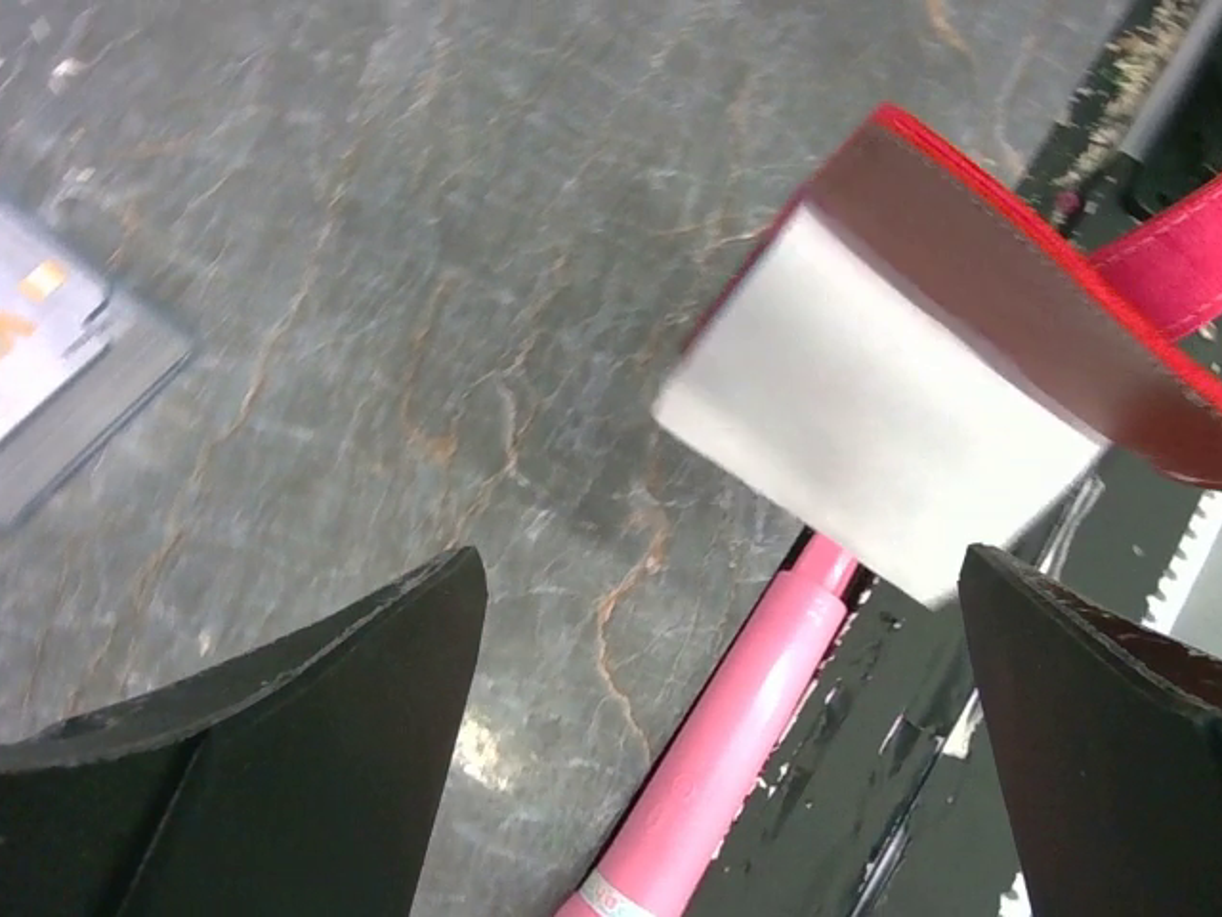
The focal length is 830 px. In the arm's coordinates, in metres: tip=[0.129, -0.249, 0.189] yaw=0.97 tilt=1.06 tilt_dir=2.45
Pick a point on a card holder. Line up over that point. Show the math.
Card holder: pixel (1039, 287)
Spot straight below the gripper: (652, 589)
Offset right in the picture ≈ 0.047 m
Offset up in the picture ≈ 0.042 m
Picture right, in the arm's axes = (cos(yaw), sin(yaw)) = (cos(0.97), sin(0.97)) = (0.565, 0.825)
Picture up, in the arm's axes = (-sin(yaw), cos(yaw)) = (-0.825, 0.565)
Move = offset right × picture right + offset up × picture up = 0.047 × (0.565, 0.825) + 0.042 × (-0.825, 0.565) = (-0.008, 0.063) m
New position = tip + move = (0.129, -0.249) + (-0.008, 0.063) = (0.121, -0.186) m
Length of the move = √((-0.008)² + 0.063²) = 0.064 m
Lined up already (within 0.02 m)? 0.064 ≥ 0.02, so no
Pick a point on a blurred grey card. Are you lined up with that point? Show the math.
Blurred grey card: pixel (8, 365)
Spot straight below the gripper: (652, 589)
Offset right in the picture ≈ -0.201 m
Offset up in the picture ≈ 0.066 m
Picture right, in the arm's axes = (cos(yaw), sin(yaw)) = (cos(0.97), sin(0.97)) = (0.565, 0.825)
Picture up, in the arm's axes = (-sin(yaw), cos(yaw)) = (-0.825, 0.565)
Move = offset right × picture right + offset up × picture up = -0.201 × (0.565, 0.825) + 0.066 × (-0.825, 0.565) = (-0.168, -0.129) m
New position = tip + move = (0.129, -0.249) + (-0.168, -0.129) = (-0.039, -0.378) m
Length of the move = √((-0.168)² + (-0.129)²) = 0.212 m
Lined up (within 0.02 m)? 0.212 ≥ 0.02, so no
